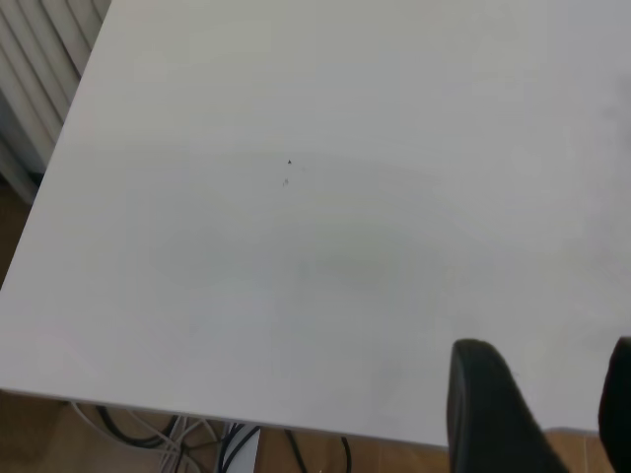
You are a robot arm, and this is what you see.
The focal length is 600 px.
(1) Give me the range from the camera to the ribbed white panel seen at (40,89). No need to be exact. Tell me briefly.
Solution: Around 1167 millimeters.
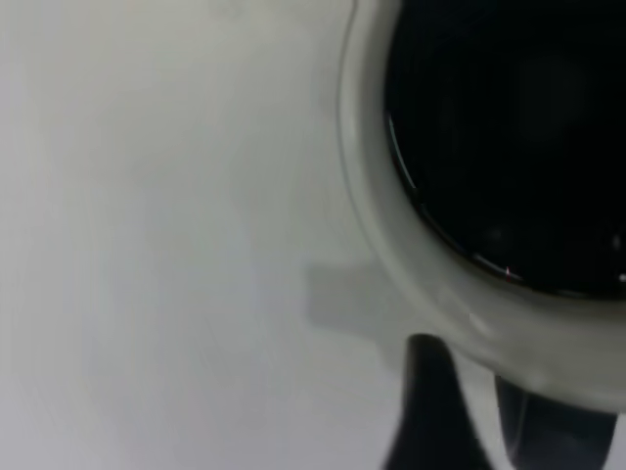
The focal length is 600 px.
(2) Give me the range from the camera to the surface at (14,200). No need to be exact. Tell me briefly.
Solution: Around 239 millimeters.
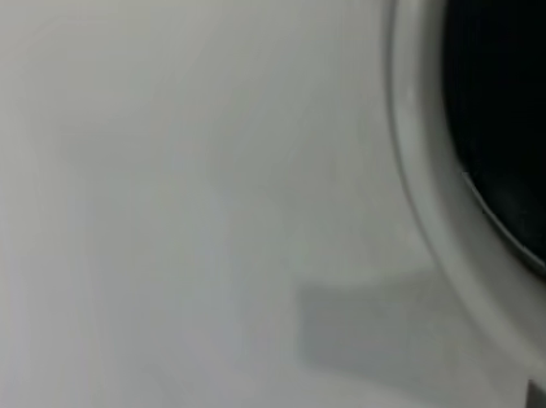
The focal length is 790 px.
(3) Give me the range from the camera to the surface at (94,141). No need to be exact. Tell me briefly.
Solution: Around 222 millimeters.
